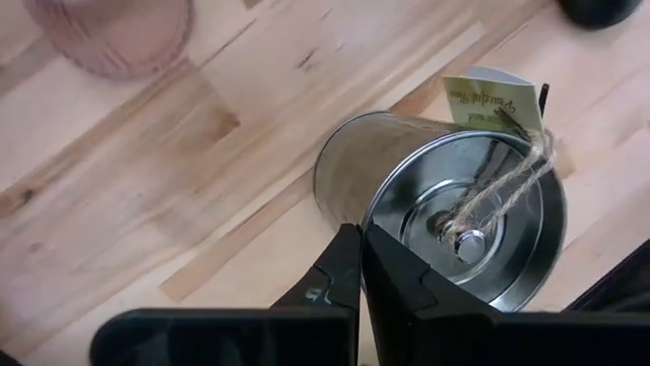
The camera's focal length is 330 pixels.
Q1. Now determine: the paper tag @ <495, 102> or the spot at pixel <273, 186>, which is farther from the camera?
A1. spot at pixel <273, 186>

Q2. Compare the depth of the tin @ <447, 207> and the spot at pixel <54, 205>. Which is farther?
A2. spot at pixel <54, 205>

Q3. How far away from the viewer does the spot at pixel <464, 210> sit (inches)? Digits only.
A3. 4.4

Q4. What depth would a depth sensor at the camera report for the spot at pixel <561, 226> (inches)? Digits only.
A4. 4.9

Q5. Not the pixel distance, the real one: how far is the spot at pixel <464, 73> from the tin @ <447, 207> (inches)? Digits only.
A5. 5.2

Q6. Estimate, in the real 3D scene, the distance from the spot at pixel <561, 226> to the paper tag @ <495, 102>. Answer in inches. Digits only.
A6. 2.1

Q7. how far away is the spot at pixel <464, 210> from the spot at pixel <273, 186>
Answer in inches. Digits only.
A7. 4.7

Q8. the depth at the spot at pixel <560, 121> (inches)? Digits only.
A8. 9.3

